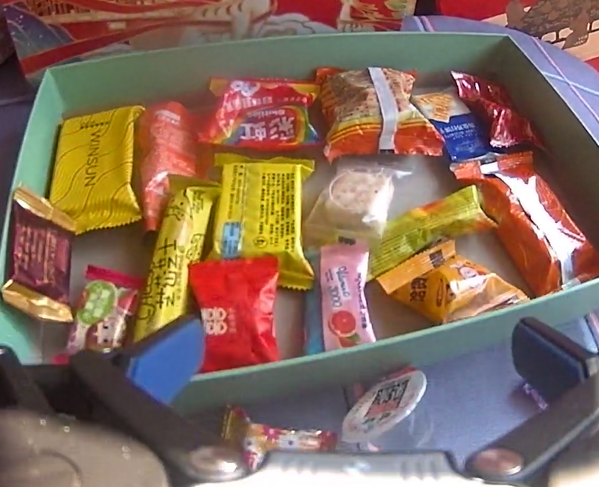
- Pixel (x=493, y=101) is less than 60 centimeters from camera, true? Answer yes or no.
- yes
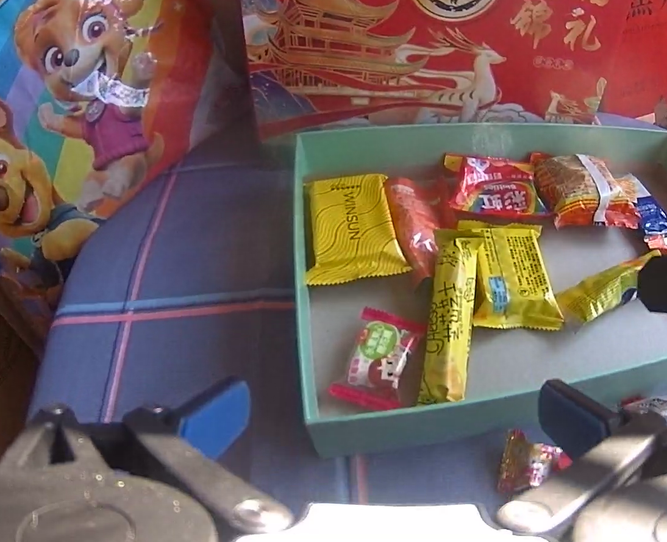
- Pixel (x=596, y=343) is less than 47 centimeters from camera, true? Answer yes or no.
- yes
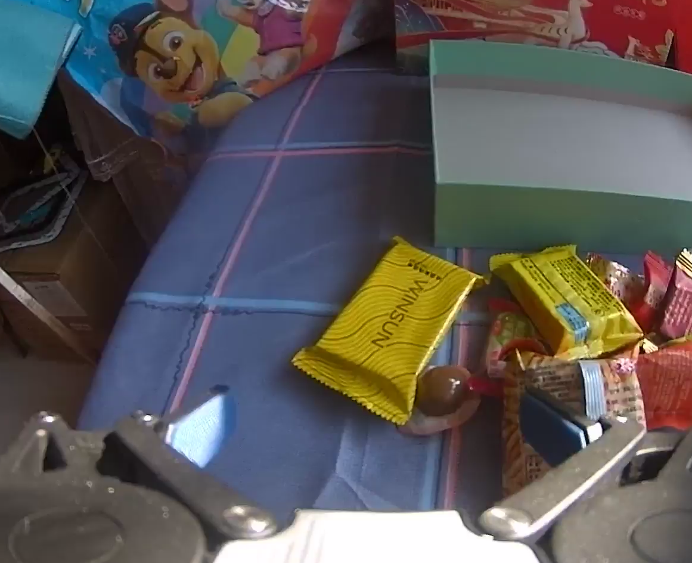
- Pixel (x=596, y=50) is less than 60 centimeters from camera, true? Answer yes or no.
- yes
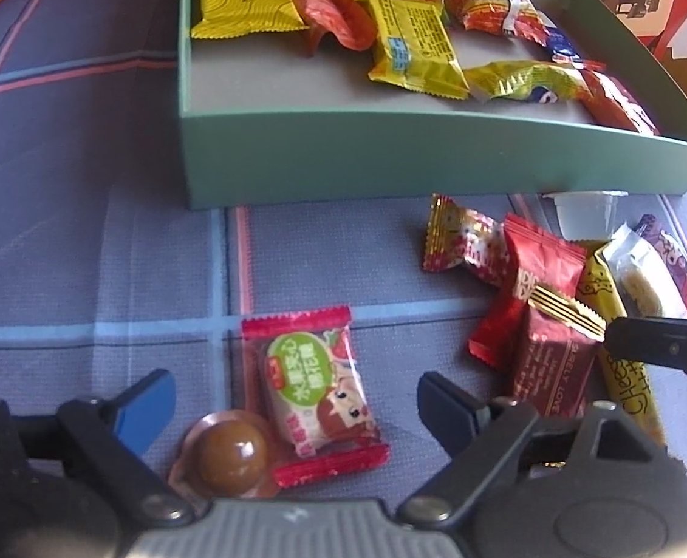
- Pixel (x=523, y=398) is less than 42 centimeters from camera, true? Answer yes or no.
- yes
